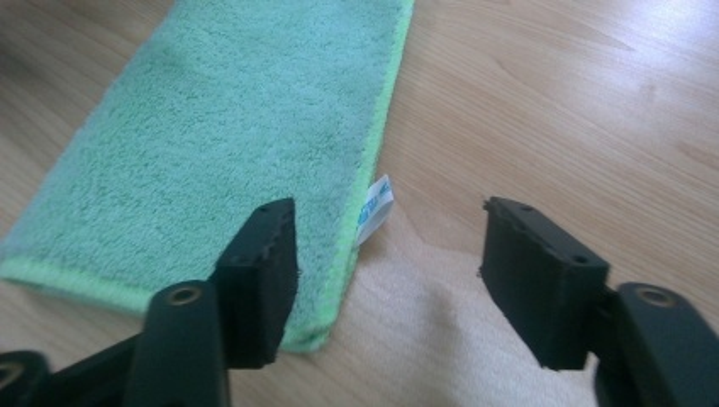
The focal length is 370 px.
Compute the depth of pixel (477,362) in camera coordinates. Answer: It's roughly 4.9 inches from the lens.
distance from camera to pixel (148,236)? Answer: About 5.4 inches from the camera.
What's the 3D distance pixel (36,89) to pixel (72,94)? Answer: It comes to 0.8 inches.
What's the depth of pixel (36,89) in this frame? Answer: Roughly 7.2 inches from the viewpoint.
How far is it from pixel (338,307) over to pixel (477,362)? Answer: The distance is about 2.0 inches.
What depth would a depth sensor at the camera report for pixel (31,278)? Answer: 5.1 inches, roughly.
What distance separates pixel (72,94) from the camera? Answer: 7.2 inches or so.
